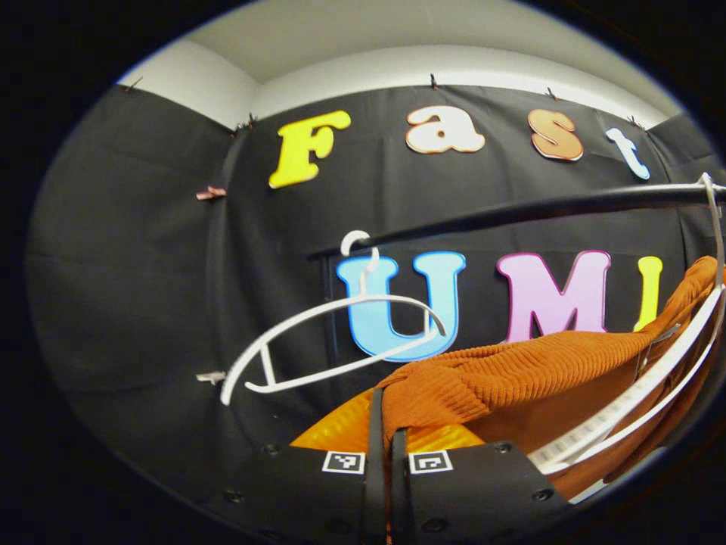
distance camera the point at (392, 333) approx. 0.567 m
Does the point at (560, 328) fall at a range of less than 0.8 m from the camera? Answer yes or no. yes
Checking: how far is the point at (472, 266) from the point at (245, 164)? approx. 0.931 m
